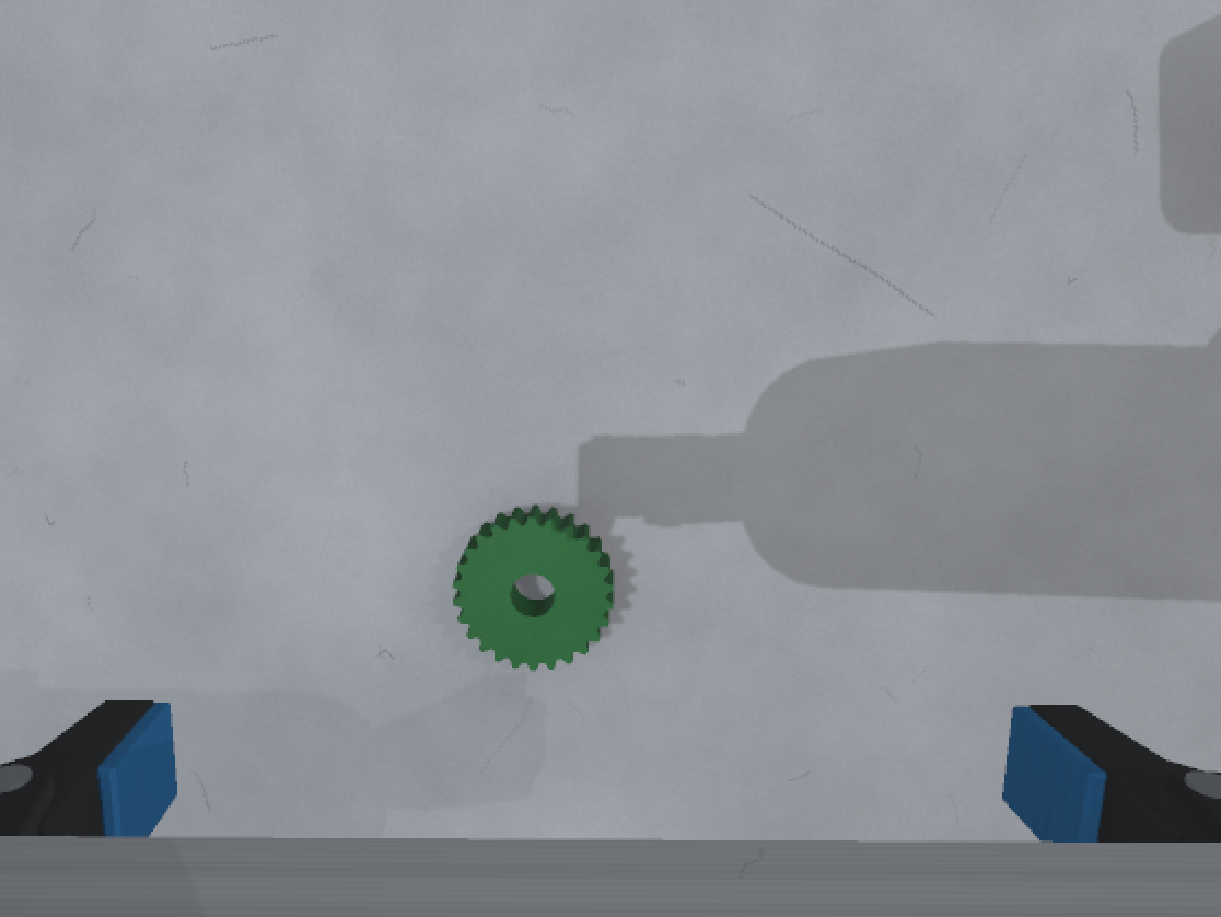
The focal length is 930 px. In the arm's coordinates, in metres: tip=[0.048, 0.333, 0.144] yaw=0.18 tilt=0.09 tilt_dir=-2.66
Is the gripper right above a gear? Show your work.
Gear: pixel (524, 616)
Spot straight below the gripper: (598, 511)
Gap right in the image ≈ -0.017 m
Gap up in the image ≈ -0.023 m
Image right, in the arm's axes = (cos(yaw), sin(yaw)) = (cos(0.18), sin(0.18)) = (0.984, 0.179)
Image up, in the arm's axes = (-sin(yaw), cos(yaw)) = (-0.179, 0.984)
Move = gap right * image right + gap up * image up = -0.017 * (0.984, 0.179) + (-0.023) * (-0.179, 0.984) = (-0.013, -0.026) m
Goal = tip + move = (0.048, 0.333) + (-0.013, -0.026) = (0.035, 0.307) m
Distance to move = sqrt((-0.013)^2 + (-0.026)^2) = 0.029 m
Lined up (within 0.02 m)? 0.029 >= 0.02, so no
